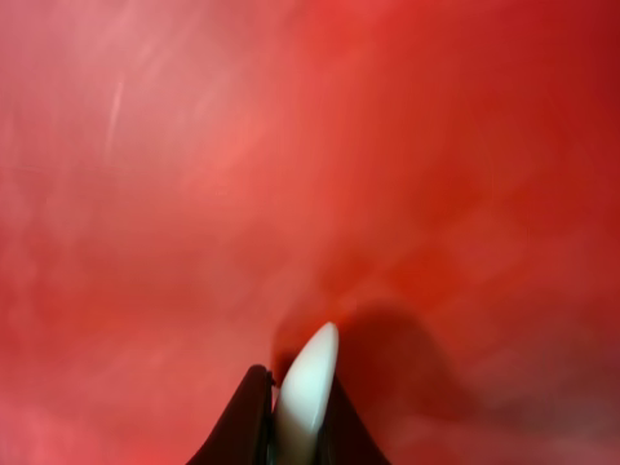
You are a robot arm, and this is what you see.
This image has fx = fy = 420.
### Length of the straight line joining the surface at (x=420, y=173) and the surface at (x=120, y=56)? Answer in a sentence.
They're about 6.7 cm apart.

### So is the surface at (x=339, y=60) further from the camera than 4 cm, would you say? Yes or no?
yes

### Find out if the surface at (x=331, y=134) is farther than 10 cm from the camera
Yes or no?
no

### How far is the surface at (x=339, y=60) located from the surface at (x=44, y=106)? Tell me briefly.
Close to 7.1 cm.

